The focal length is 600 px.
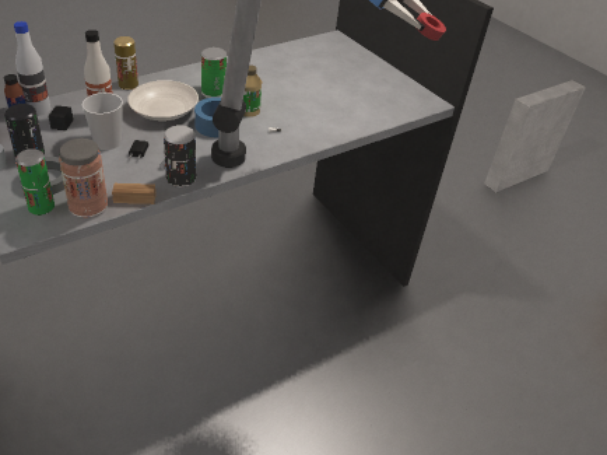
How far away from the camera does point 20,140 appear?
1232 mm

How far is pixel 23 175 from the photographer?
3.587ft

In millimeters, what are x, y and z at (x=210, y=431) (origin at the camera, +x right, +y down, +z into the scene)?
(-255, 545, 1636)

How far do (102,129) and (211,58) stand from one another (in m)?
0.34

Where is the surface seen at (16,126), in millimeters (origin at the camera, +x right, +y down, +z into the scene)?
(-614, -213, 1207)

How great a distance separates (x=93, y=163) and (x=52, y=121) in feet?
1.18

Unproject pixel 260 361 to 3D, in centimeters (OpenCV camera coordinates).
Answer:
(-13.3, 39.6, 181.3)

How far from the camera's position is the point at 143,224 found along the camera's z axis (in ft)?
7.14

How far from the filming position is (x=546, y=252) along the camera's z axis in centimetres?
229.1

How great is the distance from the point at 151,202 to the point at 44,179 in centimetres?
22.0

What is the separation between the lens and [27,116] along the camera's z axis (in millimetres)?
1206

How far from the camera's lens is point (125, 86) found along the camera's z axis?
60.20 inches

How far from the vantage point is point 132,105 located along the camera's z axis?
1.44 m

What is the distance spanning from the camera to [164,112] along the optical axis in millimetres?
1472

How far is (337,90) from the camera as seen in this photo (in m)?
1.63
